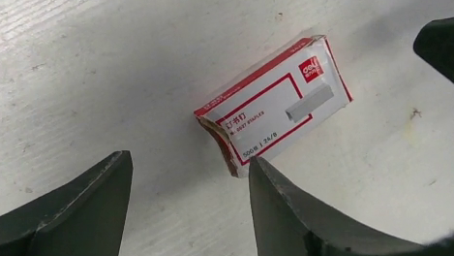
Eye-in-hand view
how long the small red-and-white cardboard box in real life
Report lengths in inches. Answer in JSON.
Answer: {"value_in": 2.6}
What's the depth of the small red-and-white cardboard box in this frame, in inches? Answer in JSON.
Answer: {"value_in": 7.0}
the small red-and-white cardboard box, width
Report lengths in inches. Answer in JSON.
Answer: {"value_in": 1.6}
